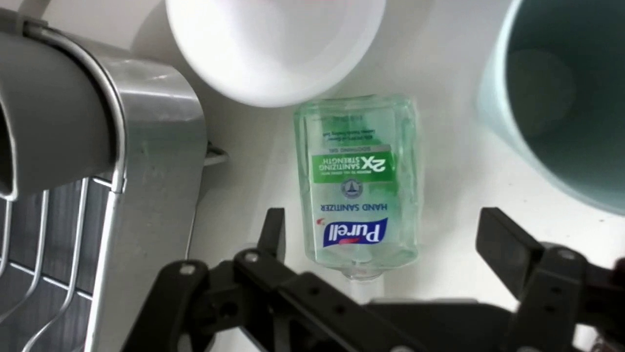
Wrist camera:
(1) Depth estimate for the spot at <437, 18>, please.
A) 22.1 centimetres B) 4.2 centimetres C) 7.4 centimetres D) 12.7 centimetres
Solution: A) 22.1 centimetres
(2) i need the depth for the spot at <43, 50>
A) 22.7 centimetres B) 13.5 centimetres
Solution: B) 13.5 centimetres
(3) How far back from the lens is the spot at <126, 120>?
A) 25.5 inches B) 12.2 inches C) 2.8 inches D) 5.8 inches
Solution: D) 5.8 inches
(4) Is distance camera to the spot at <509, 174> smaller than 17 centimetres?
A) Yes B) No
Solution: B) No
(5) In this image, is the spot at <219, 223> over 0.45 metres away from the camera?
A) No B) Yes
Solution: A) No
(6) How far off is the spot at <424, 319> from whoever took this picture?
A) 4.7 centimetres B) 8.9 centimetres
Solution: B) 8.9 centimetres
